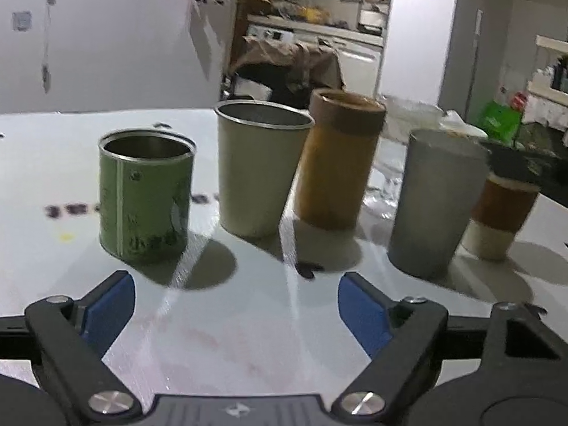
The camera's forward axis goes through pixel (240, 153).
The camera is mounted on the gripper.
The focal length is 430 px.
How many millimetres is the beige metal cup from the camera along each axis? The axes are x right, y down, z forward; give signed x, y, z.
18, -9, 348
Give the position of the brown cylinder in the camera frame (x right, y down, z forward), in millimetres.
94, -21, 385
